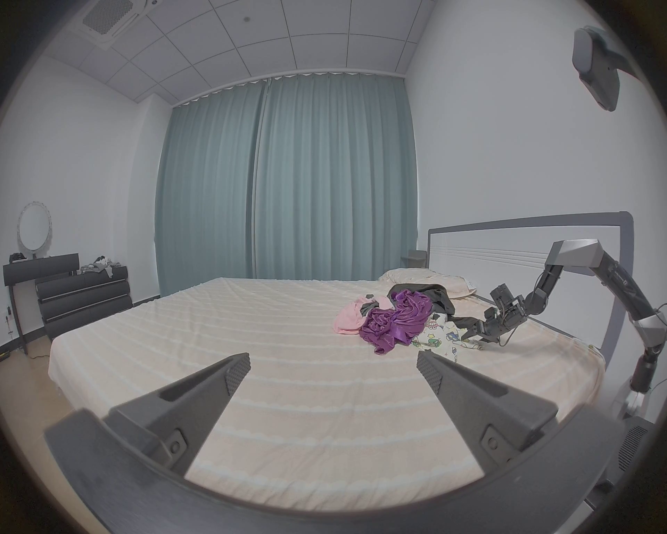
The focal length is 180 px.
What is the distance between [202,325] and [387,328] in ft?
2.276

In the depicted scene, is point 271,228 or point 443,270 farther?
point 271,228

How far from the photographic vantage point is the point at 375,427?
0.819ft

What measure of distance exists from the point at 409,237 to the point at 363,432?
1.909 metres

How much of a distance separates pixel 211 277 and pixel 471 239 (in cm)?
245.4

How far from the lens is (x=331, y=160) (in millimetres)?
1706

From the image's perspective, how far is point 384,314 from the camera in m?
0.595

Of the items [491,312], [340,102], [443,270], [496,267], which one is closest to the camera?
[491,312]

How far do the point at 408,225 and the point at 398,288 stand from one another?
50.98 inches

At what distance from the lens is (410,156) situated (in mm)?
1701

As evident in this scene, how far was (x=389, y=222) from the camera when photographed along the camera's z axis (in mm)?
1840

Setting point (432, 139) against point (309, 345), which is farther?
point (432, 139)

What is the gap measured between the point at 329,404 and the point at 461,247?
1.215 m

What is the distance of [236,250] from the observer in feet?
5.902

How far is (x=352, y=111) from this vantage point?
1636 mm

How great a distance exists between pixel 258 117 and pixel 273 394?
2527 mm

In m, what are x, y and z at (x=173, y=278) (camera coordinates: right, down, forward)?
(-2.066, 0.148, 1.857)

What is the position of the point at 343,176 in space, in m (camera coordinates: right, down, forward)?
(0.107, -0.923, 1.723)

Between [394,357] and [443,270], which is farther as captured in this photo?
[443,270]

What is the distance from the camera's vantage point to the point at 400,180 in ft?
5.777

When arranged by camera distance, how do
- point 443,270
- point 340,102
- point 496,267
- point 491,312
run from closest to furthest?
point 491,312
point 496,267
point 443,270
point 340,102

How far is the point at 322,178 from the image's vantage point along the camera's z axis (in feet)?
5.666

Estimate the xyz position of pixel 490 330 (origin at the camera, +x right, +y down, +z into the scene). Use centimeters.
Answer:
(45.9, 18.5, 40.3)
